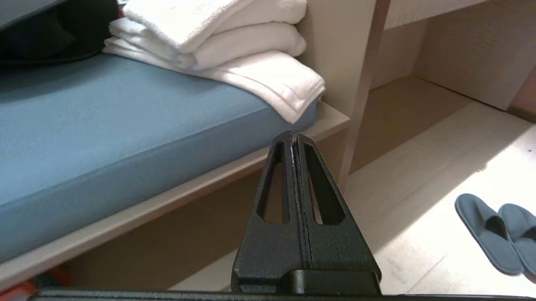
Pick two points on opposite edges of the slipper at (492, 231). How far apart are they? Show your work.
Physical size ≈ 9.6 cm
Opposite edges: (477, 242), (504, 224)
Size in the image = √((504 - 477)² + (242 - 224)²) = 32 px
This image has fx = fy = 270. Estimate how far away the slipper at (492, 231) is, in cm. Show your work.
Depth = focal length × physical size / size in the image = 270 × 9.6 / 32 = 81.0 cm
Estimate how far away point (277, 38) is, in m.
0.539
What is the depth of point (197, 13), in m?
0.430
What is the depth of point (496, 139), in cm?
117.8
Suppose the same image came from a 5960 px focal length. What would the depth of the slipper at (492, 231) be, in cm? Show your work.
Depth = focal length × physical size / size in the image = 5960 × 9.6 / 32 = 1788.0 cm
